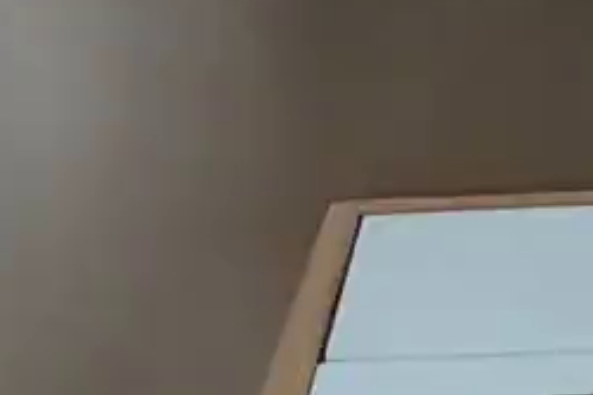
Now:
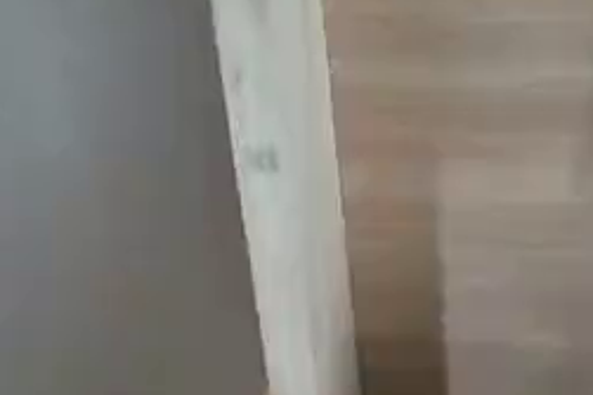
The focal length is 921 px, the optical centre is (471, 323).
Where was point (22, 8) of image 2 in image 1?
[18, 10]
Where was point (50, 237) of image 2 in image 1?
[48, 239]
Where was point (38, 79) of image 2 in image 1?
[35, 81]
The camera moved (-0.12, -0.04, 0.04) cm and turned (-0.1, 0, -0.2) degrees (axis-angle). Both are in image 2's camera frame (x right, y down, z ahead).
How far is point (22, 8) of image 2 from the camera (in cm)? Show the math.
Match in image 1: (18, 10)
Lens distortion: small
With the camera's turn undone = (18, 10) rotated by (0.1, 0, 0.2) degrees = (19, 7)
Parallax in x = 19 − 22 = -3 px, too small to triangulate
Depth by eye ≈ 30.3 cm
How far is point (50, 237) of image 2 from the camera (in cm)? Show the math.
Match in image 1: (48, 239)
Lens distortion: small
With the camera's turn undone = (48, 239) rotated by (0.1, 0, 0.2) degrees = (48, 236)
Parallax in x = 48 − 50 = -2 px, too small to triangulate
Depth by eye ≈ 34.3 cm
